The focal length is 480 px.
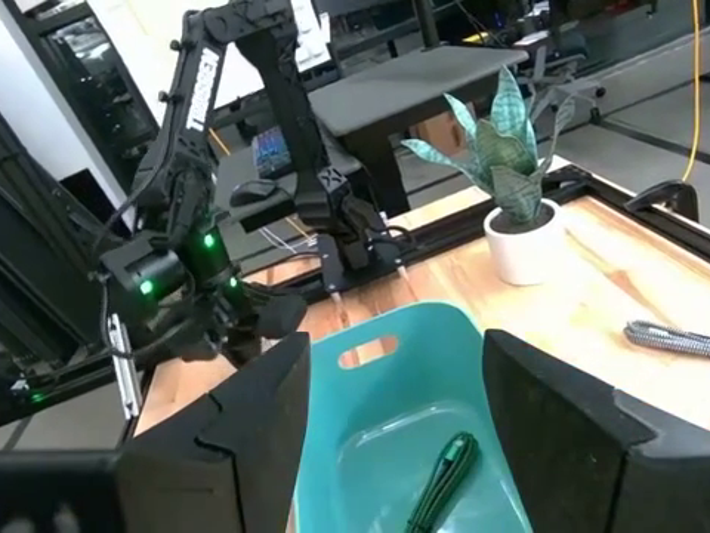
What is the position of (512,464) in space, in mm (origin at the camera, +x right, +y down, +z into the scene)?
(30, 37, 90)

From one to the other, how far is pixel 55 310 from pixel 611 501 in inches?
123.92

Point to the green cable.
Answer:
[437, 481]

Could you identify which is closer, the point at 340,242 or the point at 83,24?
the point at 340,242

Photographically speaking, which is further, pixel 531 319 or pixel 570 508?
pixel 531 319

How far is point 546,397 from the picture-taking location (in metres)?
0.076

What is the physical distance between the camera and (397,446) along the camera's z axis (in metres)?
0.463

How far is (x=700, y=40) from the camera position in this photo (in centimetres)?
355.8

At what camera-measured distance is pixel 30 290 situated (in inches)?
101.99

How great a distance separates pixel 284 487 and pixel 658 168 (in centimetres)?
278.7

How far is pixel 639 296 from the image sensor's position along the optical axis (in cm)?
52.2

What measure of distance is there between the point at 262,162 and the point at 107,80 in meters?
2.721

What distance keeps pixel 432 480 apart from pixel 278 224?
31.70 inches

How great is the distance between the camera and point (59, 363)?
2.776m

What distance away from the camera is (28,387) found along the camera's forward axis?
0.778 meters

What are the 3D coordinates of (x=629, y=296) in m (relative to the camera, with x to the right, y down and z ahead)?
(0.305, 0.034, 0.527)

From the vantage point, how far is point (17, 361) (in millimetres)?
776
